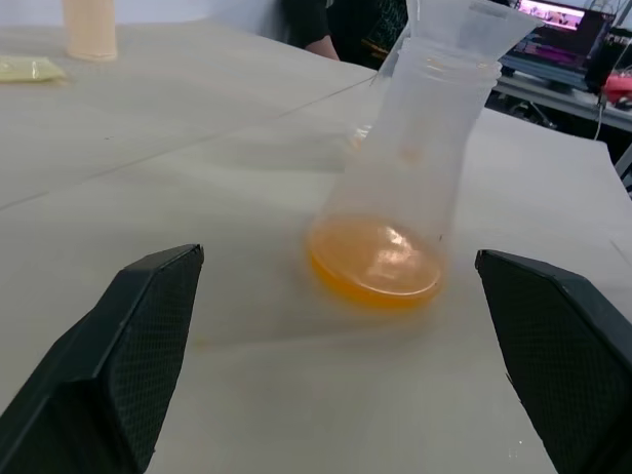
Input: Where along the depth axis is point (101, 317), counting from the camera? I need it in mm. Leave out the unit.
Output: 64
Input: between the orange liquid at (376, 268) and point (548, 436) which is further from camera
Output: orange liquid at (376, 268)
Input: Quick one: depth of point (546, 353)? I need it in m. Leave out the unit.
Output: 0.075
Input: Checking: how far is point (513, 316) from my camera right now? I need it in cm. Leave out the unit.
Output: 8.4
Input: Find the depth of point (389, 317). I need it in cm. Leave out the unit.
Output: 21.7
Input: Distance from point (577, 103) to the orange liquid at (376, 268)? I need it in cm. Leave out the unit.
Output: 106.8
